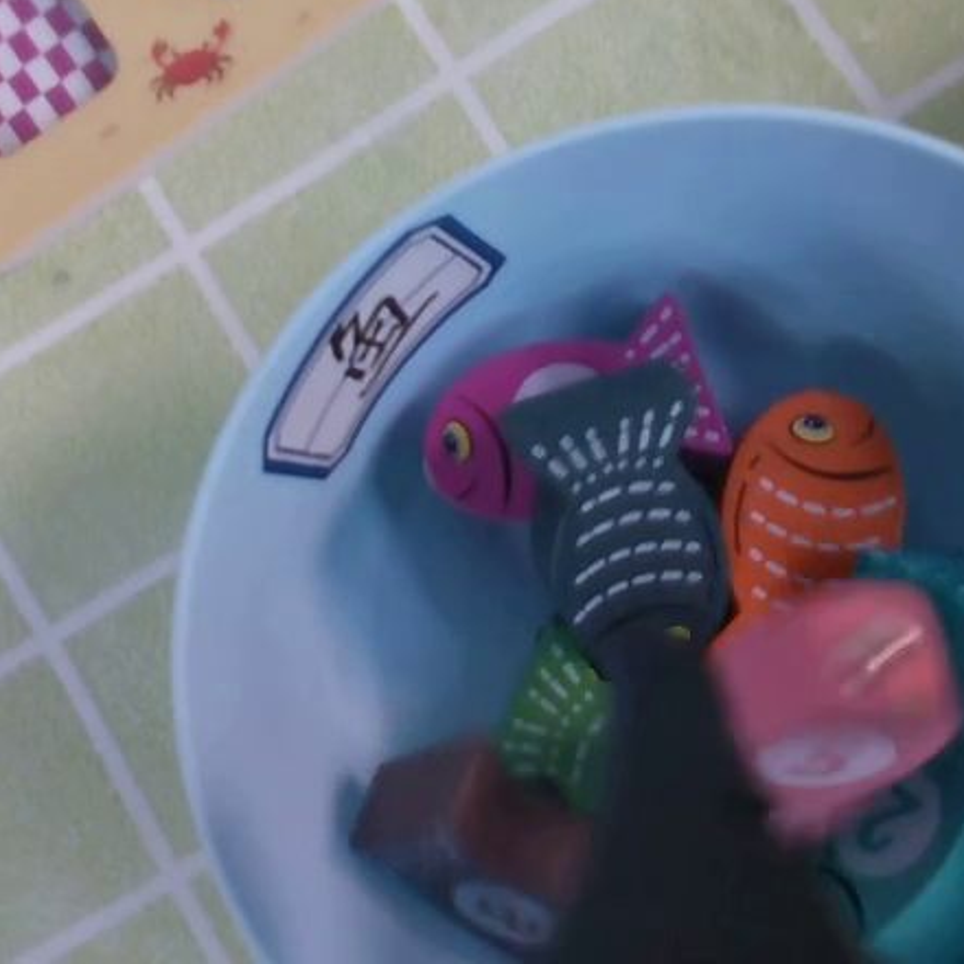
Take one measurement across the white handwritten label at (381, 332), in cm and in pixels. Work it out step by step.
Real span: about 3.8 cm
Endpoints: (267, 471), (467, 230)
Apparent span = sqrt((467 - 267)^2 + (471 - 230)^2) = 313 px
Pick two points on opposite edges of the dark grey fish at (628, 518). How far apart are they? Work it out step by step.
Real span: about 2.3 cm
Endpoints: (540, 545), (708, 495)
Apparent span = sqrt((708 - 540)^2 + (545 - 495)^2) = 175 px
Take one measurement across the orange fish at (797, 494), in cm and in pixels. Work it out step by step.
Real span: about 2.5 cm
Endpoints: (724, 529), (893, 450)
Apparent span = sqrt((893 - 724)^2 + (529 - 450)^2) = 187 px
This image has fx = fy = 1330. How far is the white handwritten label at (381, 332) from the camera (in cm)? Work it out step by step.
Depth = focal length * real span / apparent span = 1330 * 3.8 / 313 = 16.1 cm
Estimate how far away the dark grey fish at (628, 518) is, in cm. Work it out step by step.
Depth = focal length * real span / apparent span = 1330 * 2.3 / 175 = 17.5 cm
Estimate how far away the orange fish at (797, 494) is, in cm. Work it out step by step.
Depth = focal length * real span / apparent span = 1330 * 2.5 / 187 = 17.8 cm
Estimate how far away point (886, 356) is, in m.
0.179
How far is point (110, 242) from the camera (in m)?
0.205
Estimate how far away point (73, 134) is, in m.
0.203
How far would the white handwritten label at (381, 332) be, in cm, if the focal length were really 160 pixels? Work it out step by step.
Depth = focal length * real span / apparent span = 160 * 3.8 / 313 = 1.9 cm
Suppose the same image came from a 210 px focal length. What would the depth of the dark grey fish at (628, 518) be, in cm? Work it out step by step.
Depth = focal length * real span / apparent span = 210 * 2.3 / 175 = 2.8 cm
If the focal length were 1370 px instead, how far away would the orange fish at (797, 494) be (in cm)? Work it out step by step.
Depth = focal length * real span / apparent span = 1370 * 2.5 / 187 = 18.3 cm
